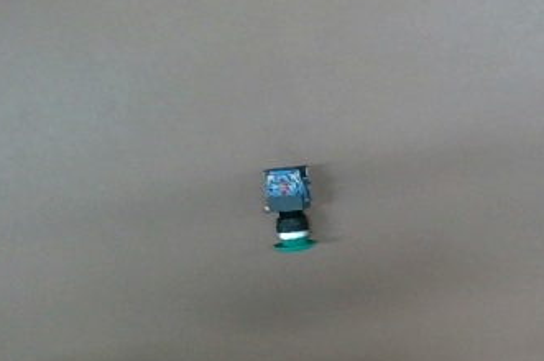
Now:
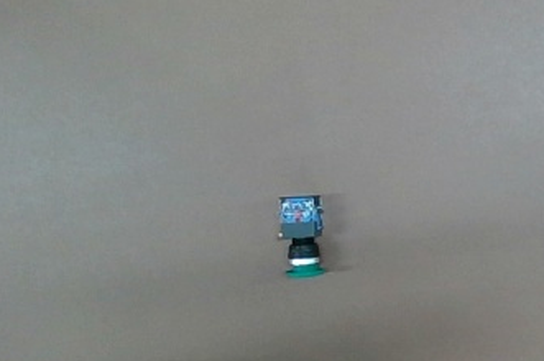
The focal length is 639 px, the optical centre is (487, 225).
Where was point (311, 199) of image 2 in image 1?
[297, 170]
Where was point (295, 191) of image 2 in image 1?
[279, 162]
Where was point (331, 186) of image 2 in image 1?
[317, 155]
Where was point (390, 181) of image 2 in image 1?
[378, 149]
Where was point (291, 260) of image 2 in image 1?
[279, 233]
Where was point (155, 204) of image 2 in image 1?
[135, 178]
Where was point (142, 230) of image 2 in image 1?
[124, 205]
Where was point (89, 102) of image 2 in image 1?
[57, 73]
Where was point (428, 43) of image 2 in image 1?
[412, 2]
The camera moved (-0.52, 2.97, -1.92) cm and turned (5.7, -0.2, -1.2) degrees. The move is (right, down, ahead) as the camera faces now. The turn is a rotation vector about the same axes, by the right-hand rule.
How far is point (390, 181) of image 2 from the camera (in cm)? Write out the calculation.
In image 1: (378, 149)
Lens distortion: small
Without the rotation = (378, 149) rotated by (-5.7, 0.2, 1.2) degrees = (382, 211)
Disparity in y = 211 − 181 = 30 px
Pixels from centre = 211 − 225 = -14 px
Depth = (focal length × move down − pixels from centre × move ahead) / disparity = (639 × 2.97 − (-14) × (-1.92)) / 30 = (1897.83 − 26.88) / 30 = 1870.95 / 30 = 62.4 cm
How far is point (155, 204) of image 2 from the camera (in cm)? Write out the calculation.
In image 1: (135, 178)
Lens distortion: small
Without the rotation = (135, 178) rotated by (-5.7, 0.2, 1.2) degrees = (139, 234)
Disparity in y = 234 − 204 = 30 px
Pixels from centre = 234 − 225 = 9 px
Depth = (focal length × move down − pixels from centre × move ahead) / disparity = (639 × 2.97 − 9 × (-1.92)) / 30 = (1897.83 − (-17.28)) / 30 = 1915.11 / 30 = 63.8 cm
